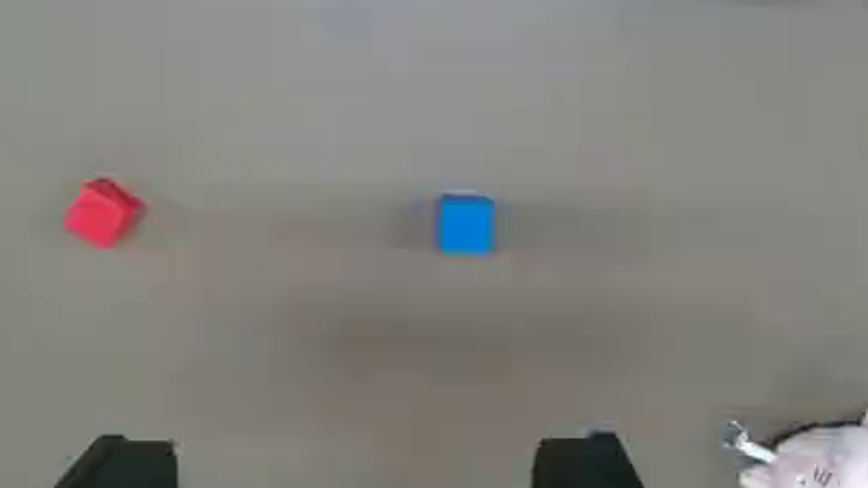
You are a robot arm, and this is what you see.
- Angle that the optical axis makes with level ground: 76°
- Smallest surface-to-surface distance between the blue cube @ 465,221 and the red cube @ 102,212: 0.211 m
